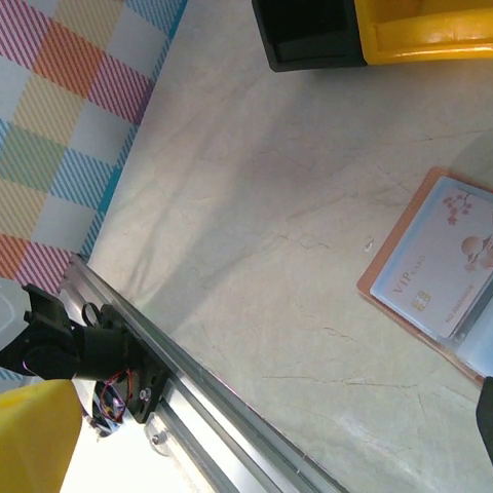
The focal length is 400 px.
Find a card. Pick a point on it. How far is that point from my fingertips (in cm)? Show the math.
Where the fingertips would meet: at (279, 400), depth ≈ 9.3 cm
Card: at (452, 251), depth ≈ 25.5 cm
Ahead = object depth − fingertip depth = 25.5 − 9.3 = 16.2 cm
Right of the fingertips ≈ 11.3 cm
Down from the fingertips ≈ -3.3 cm
Distance = √(ahead² + right² + down²) = √(16.2² + 11.3² + (-3.3)²) = 20.0 cm
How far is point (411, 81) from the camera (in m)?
0.325
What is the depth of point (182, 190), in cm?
53.0
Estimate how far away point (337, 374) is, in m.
0.301
